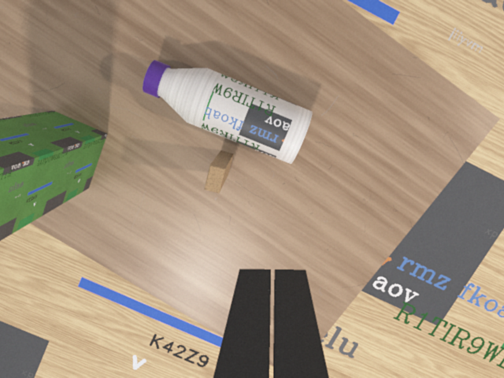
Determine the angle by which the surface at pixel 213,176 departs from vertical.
90 degrees
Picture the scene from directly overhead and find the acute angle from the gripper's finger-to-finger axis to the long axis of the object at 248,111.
21 degrees
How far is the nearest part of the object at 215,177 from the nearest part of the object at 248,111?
1.6 cm
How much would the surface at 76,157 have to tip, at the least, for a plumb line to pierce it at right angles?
90 degrees
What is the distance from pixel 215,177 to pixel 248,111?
6.2 cm
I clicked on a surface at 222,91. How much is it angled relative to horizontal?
32 degrees
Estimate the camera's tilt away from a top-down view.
15 degrees
